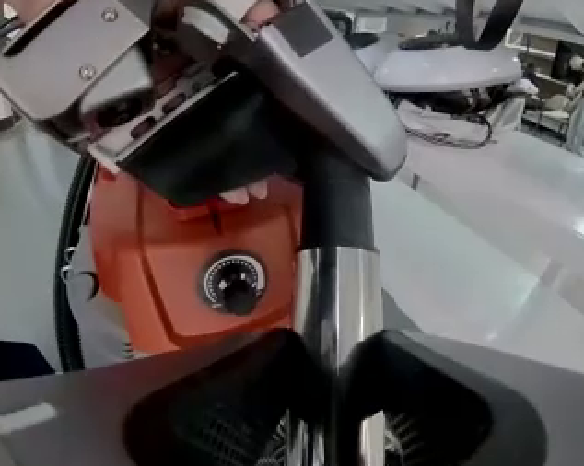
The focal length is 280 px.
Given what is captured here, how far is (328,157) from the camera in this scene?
0.111 metres

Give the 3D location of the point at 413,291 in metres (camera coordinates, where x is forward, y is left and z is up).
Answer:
(0.800, -0.365, -0.189)

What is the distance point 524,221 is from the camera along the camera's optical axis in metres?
0.326

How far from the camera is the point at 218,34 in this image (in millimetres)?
87

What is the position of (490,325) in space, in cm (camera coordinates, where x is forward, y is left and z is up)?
(66.7, -55.3, -28.3)

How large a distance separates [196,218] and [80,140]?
0.091 meters

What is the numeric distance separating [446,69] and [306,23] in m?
0.544

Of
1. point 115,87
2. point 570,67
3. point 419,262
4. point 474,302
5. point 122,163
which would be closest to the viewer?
point 115,87

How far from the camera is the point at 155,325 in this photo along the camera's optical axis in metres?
0.181

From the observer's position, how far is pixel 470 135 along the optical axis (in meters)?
0.510

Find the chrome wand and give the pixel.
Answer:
[338,291]

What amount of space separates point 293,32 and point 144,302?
7.01 inches

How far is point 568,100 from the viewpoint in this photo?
246.6 centimetres

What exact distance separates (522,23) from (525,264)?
0.882 m

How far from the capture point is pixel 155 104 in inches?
4.67

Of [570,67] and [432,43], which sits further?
[570,67]

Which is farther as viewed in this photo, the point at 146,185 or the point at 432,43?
the point at 432,43

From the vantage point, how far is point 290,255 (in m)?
0.209
